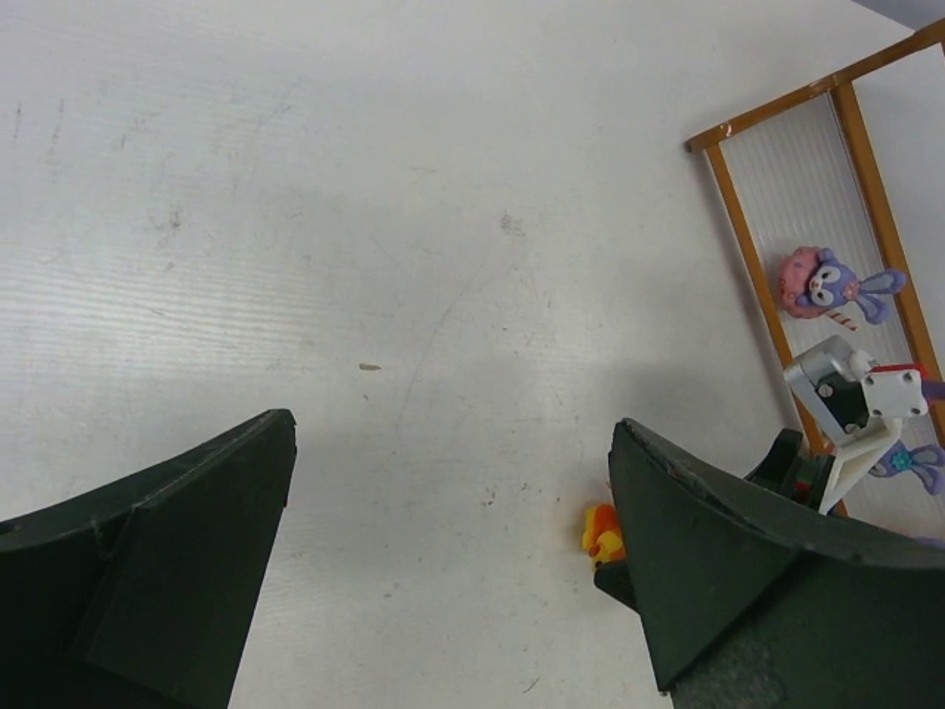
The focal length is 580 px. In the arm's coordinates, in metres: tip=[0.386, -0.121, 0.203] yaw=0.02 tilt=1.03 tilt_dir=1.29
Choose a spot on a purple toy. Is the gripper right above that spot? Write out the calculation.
Purple toy: at (834, 287)
Going straight down, the gripper lands at: (315, 413)
Gap right in the picture ~ 0.354 m
Gap up in the picture ~ 0.092 m
Picture right, in the arm's axes = (cos(yaw), sin(yaw)) = (cos(0.02), sin(0.02)) = (1.000, 0.020)
Picture up, in the arm's axes = (-sin(yaw), cos(yaw)) = (-0.020, 1.000)
Move = gap right * picture right + gap up * picture up = 0.354 * (1.000, 0.020) + 0.092 * (-0.020, 1.000) = (0.352, 0.099) m
Target = tip + move = (0.386, -0.121) + (0.352, 0.099) = (0.738, -0.022) m
Distance to move = sqrt(0.352**2 + 0.099**2) = 0.366 m
Lined up (within 0.02 m)? 0.366 >= 0.02, so no
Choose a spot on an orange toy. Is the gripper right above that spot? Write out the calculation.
Orange toy: at (601, 539)
Going straight down, the gripper lands at: (315, 413)
Gap right in the picture ~ 0.170 m
Gap up in the picture ~ -0.077 m
Picture right, in the arm's axes = (cos(yaw), sin(yaw)) = (cos(0.02), sin(0.02)) = (1.000, 0.020)
Picture up, in the arm's axes = (-sin(yaw), cos(yaw)) = (-0.020, 1.000)
Move = gap right * picture right + gap up * picture up = 0.170 * (1.000, 0.020) + (-0.077) * (-0.020, 1.000) = (0.172, -0.074) m
Target = tip + move = (0.386, -0.121) + (0.172, -0.074) = (0.558, -0.195) m
Distance to move = sqrt(0.172**2 + (-0.074)**2) = 0.187 m
Lined up (within 0.02 m)? 0.187 >= 0.02, so no
